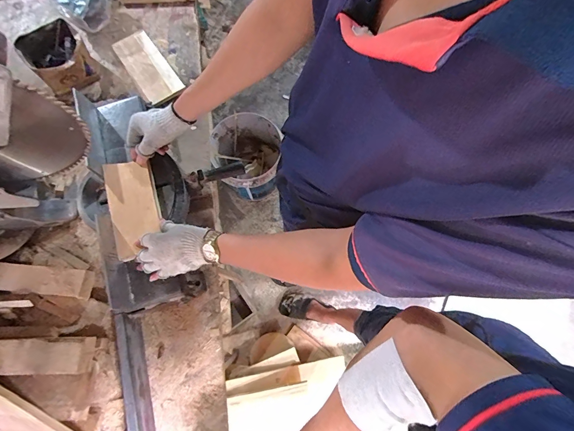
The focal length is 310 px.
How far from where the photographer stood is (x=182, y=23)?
777 millimetres

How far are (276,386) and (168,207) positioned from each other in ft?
2.82

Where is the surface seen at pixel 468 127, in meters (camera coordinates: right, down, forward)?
(0.103, -0.050, 0.178)

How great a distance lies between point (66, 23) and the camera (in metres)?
0.69

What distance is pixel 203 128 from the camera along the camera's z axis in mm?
711

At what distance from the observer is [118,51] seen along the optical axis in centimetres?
73.3

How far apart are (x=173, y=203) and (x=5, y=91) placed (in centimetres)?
34.3

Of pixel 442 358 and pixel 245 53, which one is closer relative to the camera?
pixel 442 358

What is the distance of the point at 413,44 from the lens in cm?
15.9

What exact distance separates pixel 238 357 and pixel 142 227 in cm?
87.0

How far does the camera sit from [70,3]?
0.70 metres

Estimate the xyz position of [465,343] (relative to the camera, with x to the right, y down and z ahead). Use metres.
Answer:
(0.160, 0.116, 0.277)

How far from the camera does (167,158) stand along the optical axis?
2.111ft

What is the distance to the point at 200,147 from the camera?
71.7 cm

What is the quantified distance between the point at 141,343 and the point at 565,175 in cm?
67.5

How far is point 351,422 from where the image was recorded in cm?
31.9

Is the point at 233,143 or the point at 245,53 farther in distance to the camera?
the point at 233,143

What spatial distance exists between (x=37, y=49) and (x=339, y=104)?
2.414 ft

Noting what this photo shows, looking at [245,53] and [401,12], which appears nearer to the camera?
[401,12]

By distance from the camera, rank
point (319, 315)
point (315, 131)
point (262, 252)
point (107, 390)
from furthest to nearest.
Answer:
1. point (319, 315)
2. point (107, 390)
3. point (262, 252)
4. point (315, 131)

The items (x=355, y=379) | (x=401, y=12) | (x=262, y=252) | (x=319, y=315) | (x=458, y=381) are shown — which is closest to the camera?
(x=401, y=12)

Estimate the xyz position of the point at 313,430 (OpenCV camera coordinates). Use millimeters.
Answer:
(31, 253, 356)

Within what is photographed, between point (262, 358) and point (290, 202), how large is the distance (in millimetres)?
965
